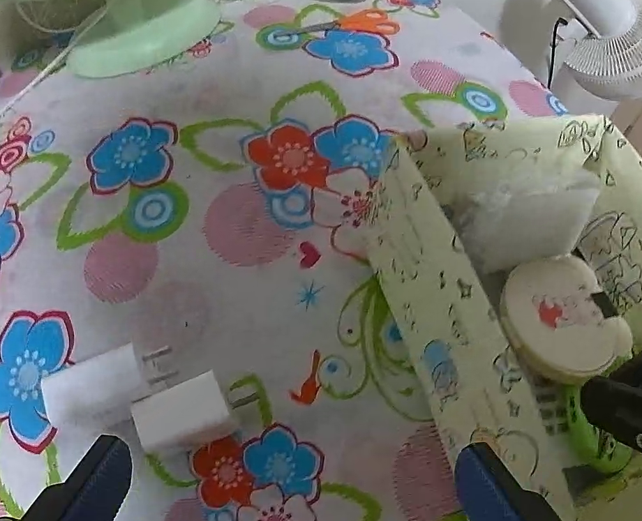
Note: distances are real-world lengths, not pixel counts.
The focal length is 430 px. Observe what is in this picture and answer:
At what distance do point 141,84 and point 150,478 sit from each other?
1.090ft

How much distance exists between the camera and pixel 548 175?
0.23 m

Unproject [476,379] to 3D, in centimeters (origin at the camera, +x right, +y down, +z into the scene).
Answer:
(5.9, 4.2, 14.8)

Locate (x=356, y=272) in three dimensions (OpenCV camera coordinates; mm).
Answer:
(22, 7, 260)

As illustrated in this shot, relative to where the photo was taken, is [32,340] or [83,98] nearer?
[32,340]

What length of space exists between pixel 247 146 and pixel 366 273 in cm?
13.3

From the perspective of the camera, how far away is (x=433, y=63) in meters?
0.37

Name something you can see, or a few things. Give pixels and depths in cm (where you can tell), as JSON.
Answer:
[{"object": "white floor fan", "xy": [621, 34]}, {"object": "box", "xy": [439, 310], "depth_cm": 16.8}]

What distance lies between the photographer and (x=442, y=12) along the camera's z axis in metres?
0.43

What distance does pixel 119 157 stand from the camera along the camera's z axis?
0.30 metres

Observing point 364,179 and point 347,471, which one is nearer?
point 347,471

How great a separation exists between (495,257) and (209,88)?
0.27 meters

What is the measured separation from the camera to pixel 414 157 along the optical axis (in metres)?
0.19

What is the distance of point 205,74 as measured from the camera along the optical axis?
0.35 m

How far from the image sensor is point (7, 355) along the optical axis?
0.22m

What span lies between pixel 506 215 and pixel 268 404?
0.516 ft

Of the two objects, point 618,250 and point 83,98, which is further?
point 83,98

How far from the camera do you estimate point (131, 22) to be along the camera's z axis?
0.37 m
